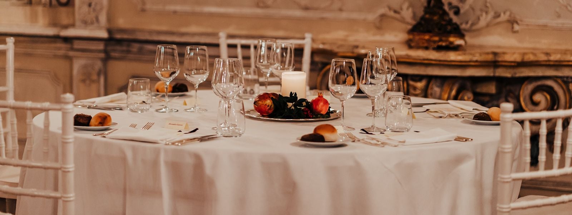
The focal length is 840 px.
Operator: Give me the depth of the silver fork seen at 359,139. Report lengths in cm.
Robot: 246 cm
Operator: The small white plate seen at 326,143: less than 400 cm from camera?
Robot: yes
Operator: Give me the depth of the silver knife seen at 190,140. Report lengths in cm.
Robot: 239 cm
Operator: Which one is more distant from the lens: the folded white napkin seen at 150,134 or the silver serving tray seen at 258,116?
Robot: the silver serving tray
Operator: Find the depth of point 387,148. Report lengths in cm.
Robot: 236 cm
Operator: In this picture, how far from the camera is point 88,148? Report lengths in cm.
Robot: 241 cm
